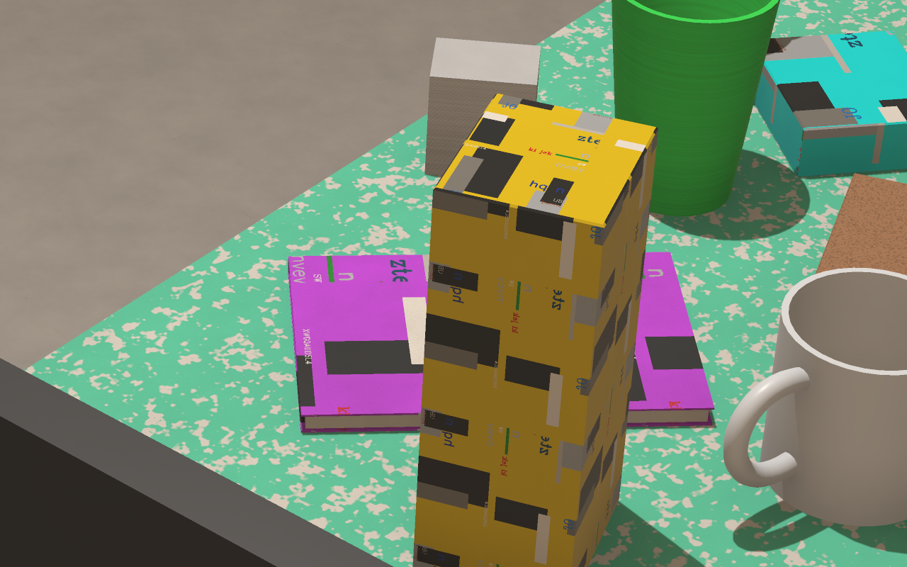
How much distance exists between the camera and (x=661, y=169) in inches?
51.09

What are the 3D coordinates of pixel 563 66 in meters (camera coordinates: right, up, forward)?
(0.057, 0.112, 1.427)

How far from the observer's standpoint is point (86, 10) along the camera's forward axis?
3257 millimetres

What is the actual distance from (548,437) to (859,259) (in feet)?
0.894

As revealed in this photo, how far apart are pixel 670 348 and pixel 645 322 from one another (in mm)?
21

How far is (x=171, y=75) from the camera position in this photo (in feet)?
10.311

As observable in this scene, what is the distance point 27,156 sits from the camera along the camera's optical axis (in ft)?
9.795

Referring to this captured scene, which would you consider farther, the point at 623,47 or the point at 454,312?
the point at 623,47

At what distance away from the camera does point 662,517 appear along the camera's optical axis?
1.126m

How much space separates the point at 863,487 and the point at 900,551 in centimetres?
3.0

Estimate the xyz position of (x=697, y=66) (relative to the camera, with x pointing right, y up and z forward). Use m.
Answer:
(0.111, 0.098, 1.257)

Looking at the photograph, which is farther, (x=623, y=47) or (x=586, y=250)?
(x=623, y=47)

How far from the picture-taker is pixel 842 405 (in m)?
1.097

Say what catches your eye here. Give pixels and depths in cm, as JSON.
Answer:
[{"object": "box", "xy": [531, 336], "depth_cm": 101.1}]

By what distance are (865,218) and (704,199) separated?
3.08 inches

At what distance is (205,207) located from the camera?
292.0cm

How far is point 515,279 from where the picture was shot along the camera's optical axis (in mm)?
999

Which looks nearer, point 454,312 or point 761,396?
point 454,312
